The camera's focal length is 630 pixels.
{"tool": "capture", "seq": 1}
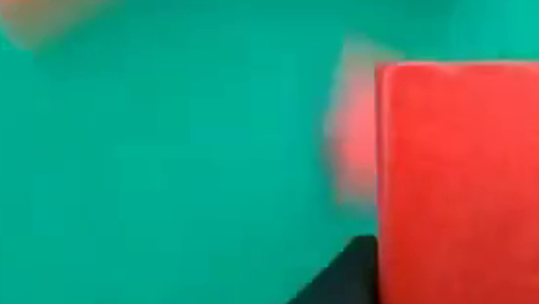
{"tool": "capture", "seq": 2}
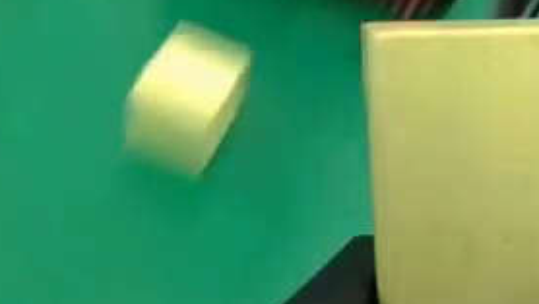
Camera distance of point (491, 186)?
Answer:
3.0 inches
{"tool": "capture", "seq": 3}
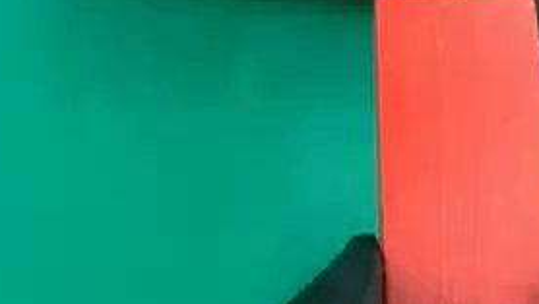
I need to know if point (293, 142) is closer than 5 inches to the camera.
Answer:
no
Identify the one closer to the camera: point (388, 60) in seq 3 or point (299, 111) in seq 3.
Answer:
point (388, 60) in seq 3
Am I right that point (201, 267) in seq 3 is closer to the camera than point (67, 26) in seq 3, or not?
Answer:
yes
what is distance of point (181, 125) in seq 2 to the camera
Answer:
8.6 inches
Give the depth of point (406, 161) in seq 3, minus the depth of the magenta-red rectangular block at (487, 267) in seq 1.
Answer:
0.9 inches
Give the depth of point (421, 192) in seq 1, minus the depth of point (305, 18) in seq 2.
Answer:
-8.4 inches
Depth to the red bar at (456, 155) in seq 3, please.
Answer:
3.9 inches
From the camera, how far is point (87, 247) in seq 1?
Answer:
6.9 inches
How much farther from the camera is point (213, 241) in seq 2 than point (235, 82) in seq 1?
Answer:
1.2 inches
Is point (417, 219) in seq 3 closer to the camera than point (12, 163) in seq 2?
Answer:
yes
